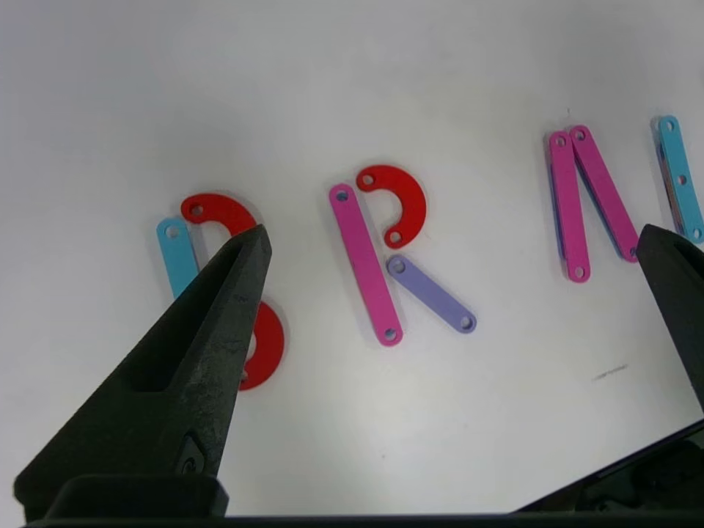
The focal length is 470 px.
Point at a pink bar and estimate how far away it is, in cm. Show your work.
Location: (355, 233)
Opposite edges: (338, 184), (393, 345)
Apparent span = √((393 − 338)² + (345 − 184)²) = 170 px
True span ≈ 13.3 cm
Depth = focal length × true span / apparent span = 470 × 13.3 / 170 = 36.8 cm
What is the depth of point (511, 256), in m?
0.402
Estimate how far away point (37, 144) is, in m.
0.338
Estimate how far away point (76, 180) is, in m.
0.341
